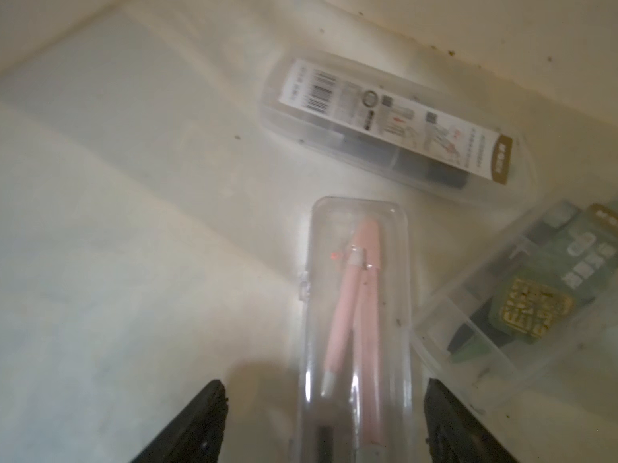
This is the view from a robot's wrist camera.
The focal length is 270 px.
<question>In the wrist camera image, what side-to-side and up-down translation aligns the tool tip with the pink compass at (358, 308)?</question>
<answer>right by 1.5 cm and up by 0.5 cm</answer>
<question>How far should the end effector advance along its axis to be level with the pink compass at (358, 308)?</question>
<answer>3.3 cm</answer>
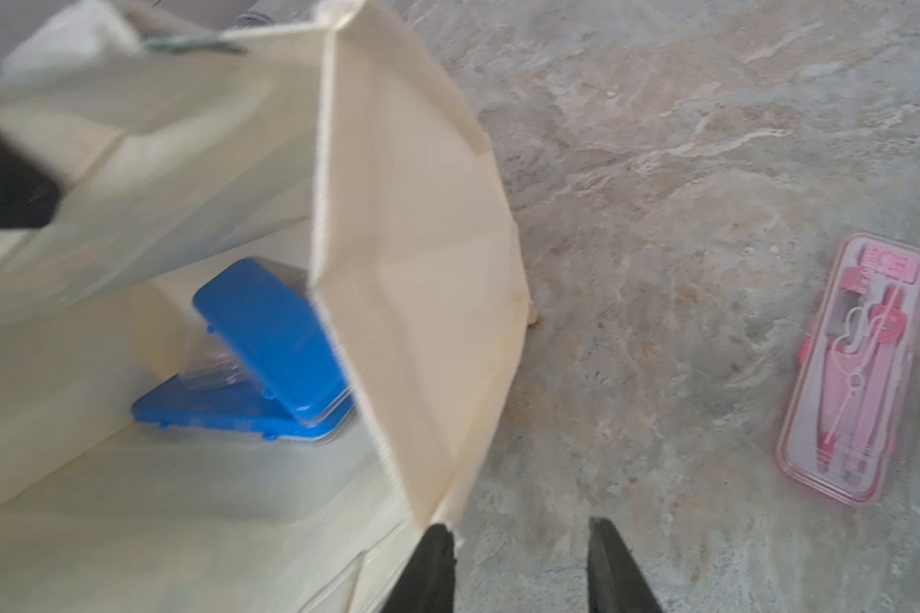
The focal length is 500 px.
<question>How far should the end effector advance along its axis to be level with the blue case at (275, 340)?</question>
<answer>19.1 cm</answer>
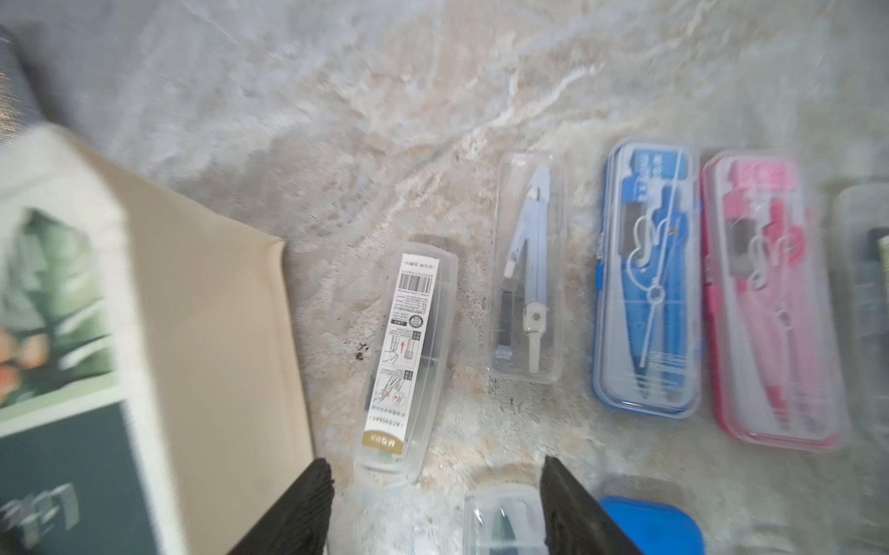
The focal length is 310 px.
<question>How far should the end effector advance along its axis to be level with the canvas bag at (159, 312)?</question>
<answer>4.5 cm</answer>
